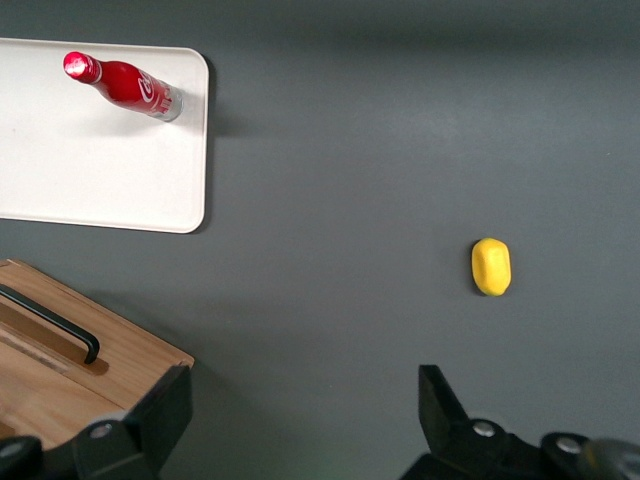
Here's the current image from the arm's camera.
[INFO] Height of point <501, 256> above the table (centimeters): 4
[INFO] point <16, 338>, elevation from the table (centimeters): 18
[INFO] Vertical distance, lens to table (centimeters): 57
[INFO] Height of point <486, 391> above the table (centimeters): 0
